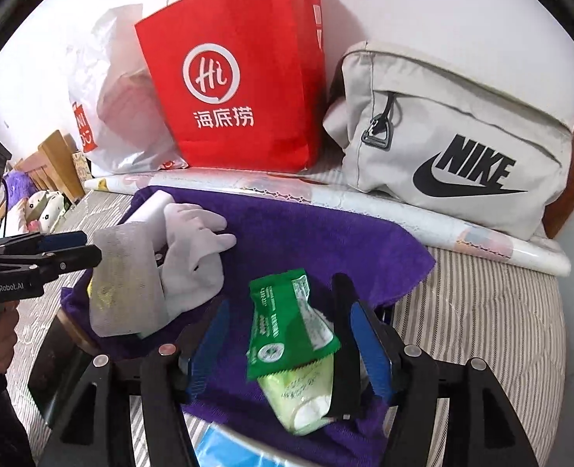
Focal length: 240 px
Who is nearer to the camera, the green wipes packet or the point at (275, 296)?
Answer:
The green wipes packet
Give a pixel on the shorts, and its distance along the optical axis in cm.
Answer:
I can't tell, because I don't see any shorts.
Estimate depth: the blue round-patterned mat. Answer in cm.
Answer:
I can't answer that: there isn't a blue round-patterned mat in the photo.
